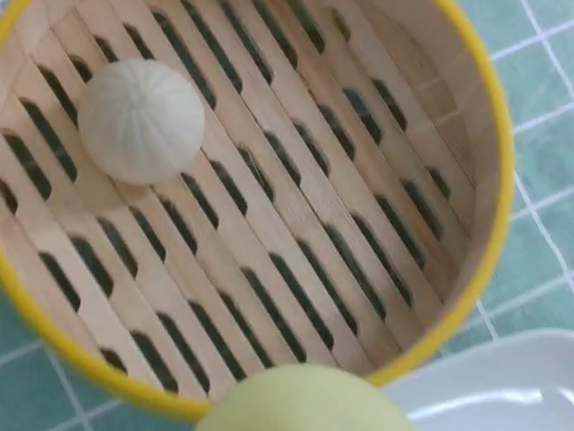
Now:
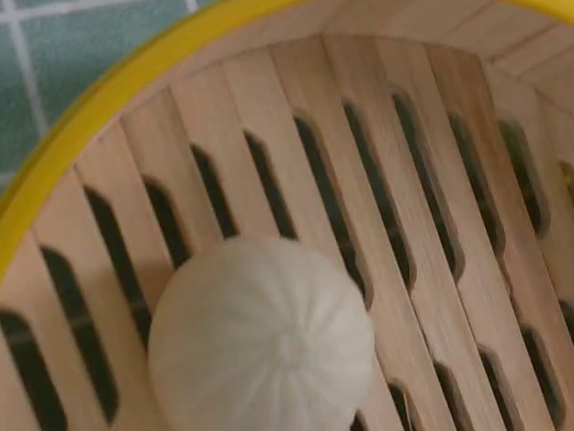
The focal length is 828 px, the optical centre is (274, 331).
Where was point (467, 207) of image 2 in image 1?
[269, 41]
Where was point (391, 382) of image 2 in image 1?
[238, 146]
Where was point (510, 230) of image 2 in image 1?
[300, 51]
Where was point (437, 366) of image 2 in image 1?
[266, 133]
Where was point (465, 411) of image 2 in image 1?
[289, 157]
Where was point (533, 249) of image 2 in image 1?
[318, 60]
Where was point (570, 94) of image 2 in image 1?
out of view
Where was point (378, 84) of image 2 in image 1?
out of view
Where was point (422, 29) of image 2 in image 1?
out of view
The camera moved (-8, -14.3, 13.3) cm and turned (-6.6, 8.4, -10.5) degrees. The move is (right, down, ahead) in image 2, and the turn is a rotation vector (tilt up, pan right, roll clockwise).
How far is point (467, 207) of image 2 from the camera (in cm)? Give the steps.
Match in image 1: (269, 41)
Lens distortion: small
Corrected for the turn = (269, 41) rotated by (6.6, -8.4, 10.5) degrees = (209, -80)
Disparity in y = -80 - 207 = -287 px
Pixels from centre = -80 - 331 = -411 px
Depth = (focal length × move down - pixels from centre × move ahead) / disparity = (828 × (-14.3) - (-411) × 13.3) / (-287) = (-11840.4 - (-5466.3)) / (-287) = -6374.1 / (-287) = 22.2 cm
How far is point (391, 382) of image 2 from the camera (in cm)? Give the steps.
Match in image 1: (238, 146)
Lens distortion: small
Corrected for the turn = (238, 146) rotated by (6.6, -8.4, 10.5) degrees = (157, 24)
Disparity in y = 24 - 382 = -358 px
Pixels from centre = 24 - 331 = -307 px
Depth = (focal length × move down - pixels from centre × move ahead) / disparity = (828 × (-14.3) - (-307) × 13.3) / (-358) = (-11840.4 - (-4083.1)) / (-358) = -7757.3 / (-358) = 21.7 cm
